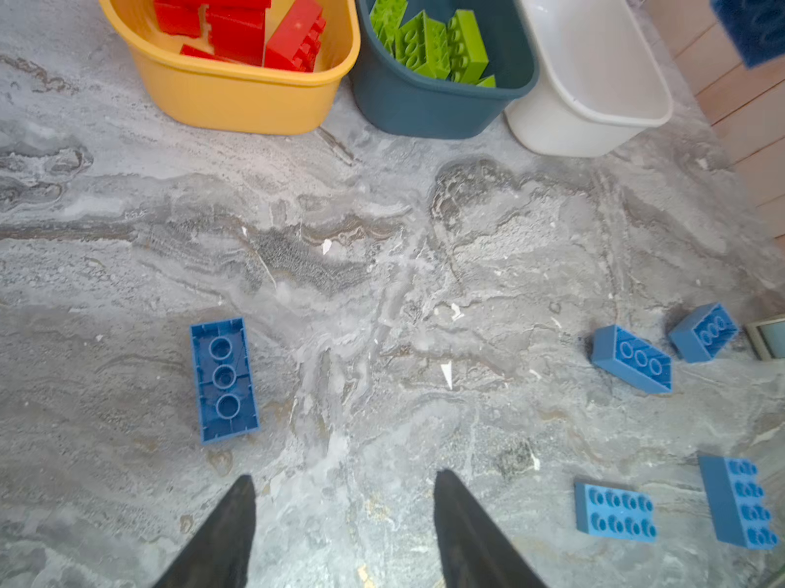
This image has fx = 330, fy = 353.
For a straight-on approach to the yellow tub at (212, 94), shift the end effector 8.9 centimeters to the left and 10.3 centimeters up.
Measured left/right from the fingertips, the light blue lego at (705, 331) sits 34.3 centimeters to the right.
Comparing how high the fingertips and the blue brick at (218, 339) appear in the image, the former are lower.
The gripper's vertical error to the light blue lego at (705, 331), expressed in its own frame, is 7.9 centimeters down.
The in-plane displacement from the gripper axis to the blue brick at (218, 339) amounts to 7.6 centimeters to the left and 2.1 centimeters down.
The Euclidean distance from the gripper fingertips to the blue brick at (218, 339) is 13.0 centimeters.
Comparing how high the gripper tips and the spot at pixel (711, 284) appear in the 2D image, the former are lower.
